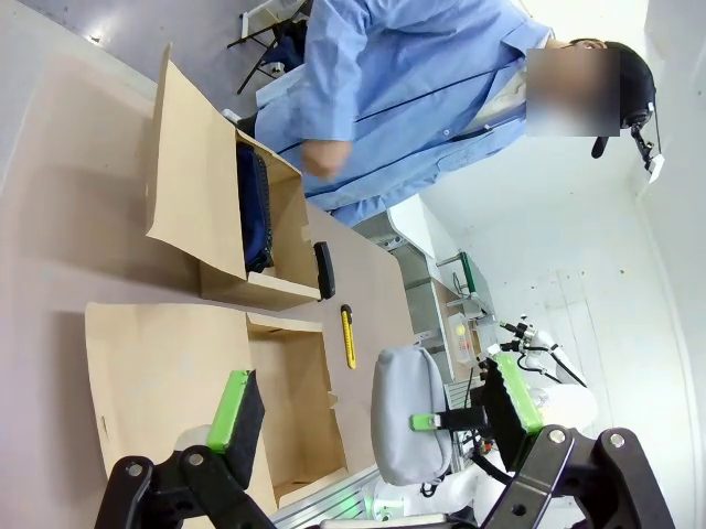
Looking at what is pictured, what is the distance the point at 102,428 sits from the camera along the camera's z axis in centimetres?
26.7

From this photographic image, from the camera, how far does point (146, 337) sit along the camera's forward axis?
1.131 ft

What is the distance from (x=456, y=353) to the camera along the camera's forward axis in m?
2.025

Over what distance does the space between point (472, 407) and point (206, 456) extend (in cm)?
51.2

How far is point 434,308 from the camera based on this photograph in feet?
6.643

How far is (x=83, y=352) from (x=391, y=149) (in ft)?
2.179

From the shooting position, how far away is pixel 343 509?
877mm

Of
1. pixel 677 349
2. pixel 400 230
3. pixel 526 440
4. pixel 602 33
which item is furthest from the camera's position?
pixel 677 349

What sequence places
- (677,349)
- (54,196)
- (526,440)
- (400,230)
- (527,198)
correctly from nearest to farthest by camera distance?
(526,440) < (54,196) < (400,230) < (677,349) < (527,198)

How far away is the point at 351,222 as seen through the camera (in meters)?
1.060

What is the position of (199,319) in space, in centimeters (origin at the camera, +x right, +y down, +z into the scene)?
(-16.4, 5.2, 40.3)

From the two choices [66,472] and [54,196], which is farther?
[54,196]

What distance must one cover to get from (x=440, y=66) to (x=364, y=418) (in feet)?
2.378

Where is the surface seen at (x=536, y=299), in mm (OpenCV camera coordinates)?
(1550, 244, 3132)

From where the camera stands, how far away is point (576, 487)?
0.264ft

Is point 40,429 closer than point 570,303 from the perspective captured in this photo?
Yes

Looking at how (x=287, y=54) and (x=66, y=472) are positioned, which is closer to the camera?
(x=66, y=472)

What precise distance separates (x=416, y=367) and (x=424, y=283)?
1.538 metres

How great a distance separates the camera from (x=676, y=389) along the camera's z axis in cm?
228.2

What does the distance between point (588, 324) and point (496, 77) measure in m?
2.851

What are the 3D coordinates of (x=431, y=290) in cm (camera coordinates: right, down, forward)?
(41.0, 10.4, 204.8)

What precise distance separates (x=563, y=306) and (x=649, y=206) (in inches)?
46.90

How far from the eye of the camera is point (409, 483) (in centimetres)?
49.6
